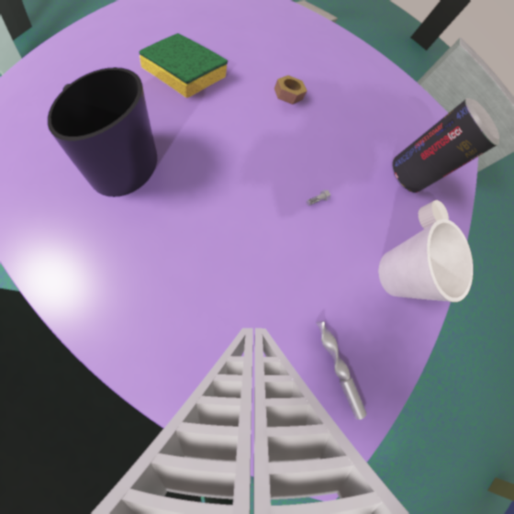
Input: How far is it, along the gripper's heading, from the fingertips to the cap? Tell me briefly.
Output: About 15.3 centimeters along the axis.
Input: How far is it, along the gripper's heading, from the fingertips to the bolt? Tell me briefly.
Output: About 14.3 centimeters along the axis.
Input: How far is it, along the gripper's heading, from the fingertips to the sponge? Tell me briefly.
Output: About 16.2 centimeters along the axis.
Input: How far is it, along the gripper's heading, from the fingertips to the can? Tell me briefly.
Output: About 11.2 centimeters along the axis.
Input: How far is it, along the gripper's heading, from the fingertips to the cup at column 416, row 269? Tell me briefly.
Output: About 7.4 centimeters along the axis.
